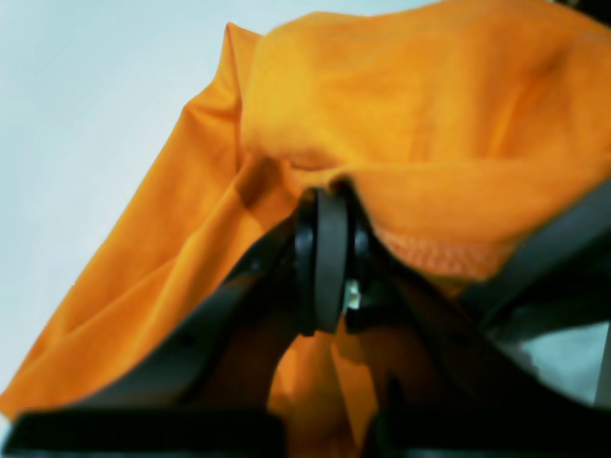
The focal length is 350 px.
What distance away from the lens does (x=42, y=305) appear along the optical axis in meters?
0.131

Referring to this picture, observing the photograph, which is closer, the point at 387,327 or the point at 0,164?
the point at 387,327

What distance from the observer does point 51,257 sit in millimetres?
136

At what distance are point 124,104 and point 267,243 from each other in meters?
0.120

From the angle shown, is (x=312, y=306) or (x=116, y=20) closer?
(x=312, y=306)

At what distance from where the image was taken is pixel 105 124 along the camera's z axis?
16.0cm

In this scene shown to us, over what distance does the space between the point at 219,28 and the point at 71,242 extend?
0.140 m

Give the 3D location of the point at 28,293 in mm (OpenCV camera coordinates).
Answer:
(-101, 24, 131)

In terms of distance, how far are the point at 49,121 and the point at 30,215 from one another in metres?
0.043

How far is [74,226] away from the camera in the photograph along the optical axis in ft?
0.467

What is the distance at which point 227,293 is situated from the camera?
7.6cm

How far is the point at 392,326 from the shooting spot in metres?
0.076

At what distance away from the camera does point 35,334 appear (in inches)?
5.04

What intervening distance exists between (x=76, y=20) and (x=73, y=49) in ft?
0.058

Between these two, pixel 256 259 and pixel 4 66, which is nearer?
pixel 256 259

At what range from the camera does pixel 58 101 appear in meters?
0.157

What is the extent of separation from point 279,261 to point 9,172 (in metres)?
0.126

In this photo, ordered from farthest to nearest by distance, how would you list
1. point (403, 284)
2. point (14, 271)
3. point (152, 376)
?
point (14, 271) > point (403, 284) > point (152, 376)

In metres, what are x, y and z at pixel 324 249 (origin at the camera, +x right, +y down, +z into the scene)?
(0.005, 0.006, 0.094)

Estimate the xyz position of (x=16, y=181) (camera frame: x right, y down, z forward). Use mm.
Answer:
(-113, -19, 142)

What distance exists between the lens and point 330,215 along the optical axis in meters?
0.096

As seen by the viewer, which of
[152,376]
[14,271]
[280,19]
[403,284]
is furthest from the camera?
[280,19]

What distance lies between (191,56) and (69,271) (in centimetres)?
12.2
